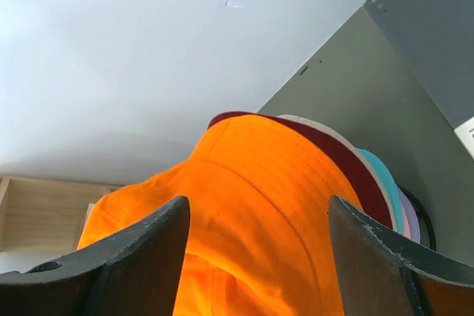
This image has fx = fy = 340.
(1) What about the orange hat, within 0.045 m of the jaw tips? Return a boolean.
Solution: false
